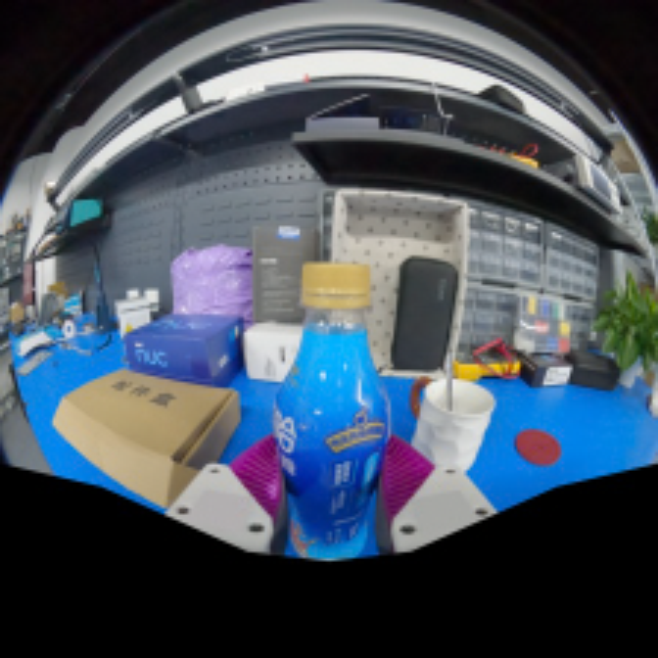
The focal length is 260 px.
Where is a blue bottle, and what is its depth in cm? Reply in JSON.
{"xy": [333, 409], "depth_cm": 9.0}
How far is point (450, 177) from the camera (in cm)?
50.3
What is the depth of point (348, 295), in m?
0.095
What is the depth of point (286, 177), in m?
0.664
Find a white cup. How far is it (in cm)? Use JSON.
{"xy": [445, 436], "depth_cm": 21.5}
